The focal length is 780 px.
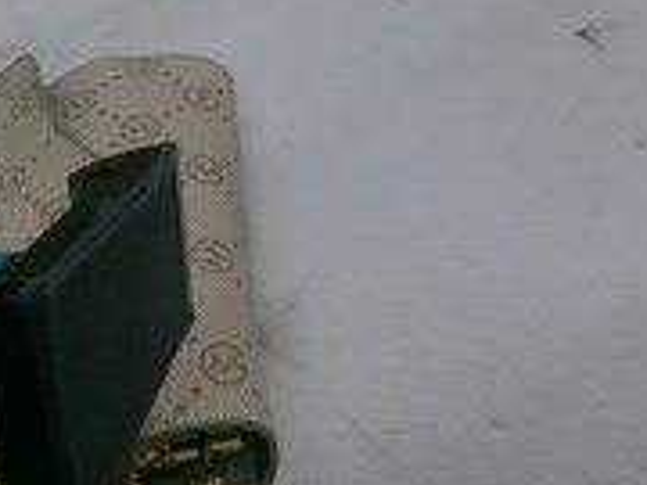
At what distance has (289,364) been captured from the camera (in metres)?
0.166

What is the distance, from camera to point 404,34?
225mm

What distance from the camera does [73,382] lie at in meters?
0.076

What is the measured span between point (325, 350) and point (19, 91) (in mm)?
94

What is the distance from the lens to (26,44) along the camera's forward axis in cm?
24.6

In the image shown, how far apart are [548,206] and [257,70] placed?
9.4 cm

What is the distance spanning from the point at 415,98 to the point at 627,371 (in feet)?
0.303

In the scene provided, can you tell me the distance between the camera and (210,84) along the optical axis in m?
0.195

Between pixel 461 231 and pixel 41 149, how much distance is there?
0.094 meters

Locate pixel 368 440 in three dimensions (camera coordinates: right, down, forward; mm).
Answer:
(9, 38, 154)

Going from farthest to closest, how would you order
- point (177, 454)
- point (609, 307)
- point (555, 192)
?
point (555, 192) > point (609, 307) > point (177, 454)

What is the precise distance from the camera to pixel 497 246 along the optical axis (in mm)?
176

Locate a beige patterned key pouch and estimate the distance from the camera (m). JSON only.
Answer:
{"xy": [37, 159], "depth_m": 0.169}

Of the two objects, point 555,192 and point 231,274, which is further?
point 555,192

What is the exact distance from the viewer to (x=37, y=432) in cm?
7.4

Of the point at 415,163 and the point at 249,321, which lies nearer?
the point at 249,321

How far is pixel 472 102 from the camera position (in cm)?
20.5

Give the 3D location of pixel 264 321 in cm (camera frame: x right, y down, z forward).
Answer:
(-1.2, 1.7, 17.3)
